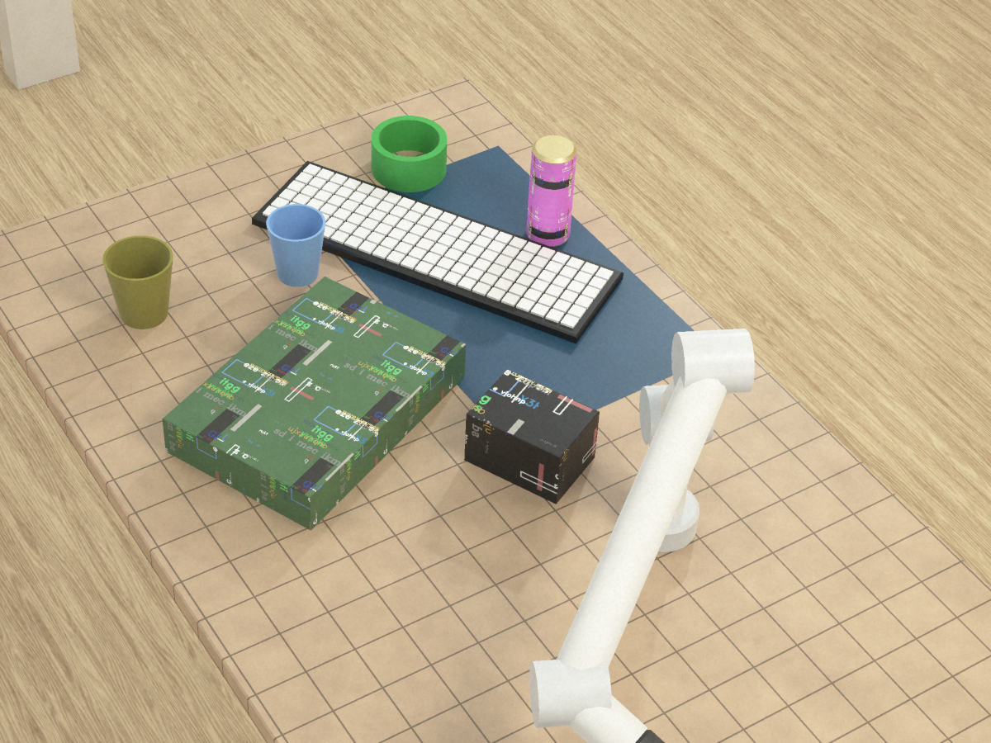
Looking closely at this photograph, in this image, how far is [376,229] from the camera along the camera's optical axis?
2.37 meters

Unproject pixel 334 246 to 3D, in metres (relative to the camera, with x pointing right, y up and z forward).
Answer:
(-0.191, 0.149, 2.344)

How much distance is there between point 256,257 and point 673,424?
0.77m

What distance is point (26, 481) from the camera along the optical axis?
323.9 cm

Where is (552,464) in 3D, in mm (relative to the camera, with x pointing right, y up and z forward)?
(58, -96, 2040)

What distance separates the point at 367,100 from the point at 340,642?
2268 millimetres

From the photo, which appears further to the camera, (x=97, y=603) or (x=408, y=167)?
(x=97, y=603)

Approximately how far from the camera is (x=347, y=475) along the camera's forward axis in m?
2.05

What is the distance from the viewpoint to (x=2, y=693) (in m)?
2.93

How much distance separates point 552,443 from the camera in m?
2.04

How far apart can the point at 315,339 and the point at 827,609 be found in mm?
627

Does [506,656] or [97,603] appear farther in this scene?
[97,603]

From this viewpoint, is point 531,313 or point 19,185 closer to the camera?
point 531,313

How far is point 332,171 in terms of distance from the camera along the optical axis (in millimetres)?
2448

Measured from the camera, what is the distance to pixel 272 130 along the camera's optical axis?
3.96m

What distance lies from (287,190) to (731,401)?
0.61 meters

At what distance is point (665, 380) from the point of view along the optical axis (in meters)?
2.22
